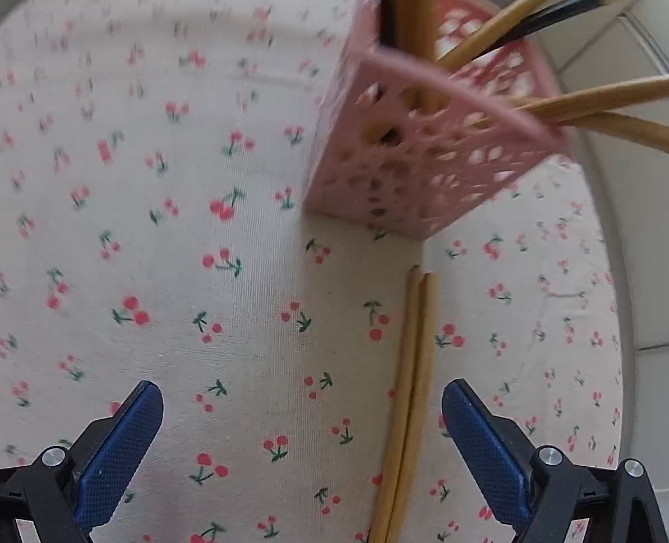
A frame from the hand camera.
> From where this photo was taken, how far away is pixel (x=418, y=285)?
17.1 cm
> From where this photo was taken, how far away is pixel (x=184, y=342)?
13.4 cm
> From where this photo was taken, how far away is pixel (x=376, y=401)?
14.9 cm
> From where this photo was taken, how far away is pixel (x=552, y=212)?
22.2 cm
> From where this photo was taken, how far away is pixel (x=402, y=215)?
15.9 cm
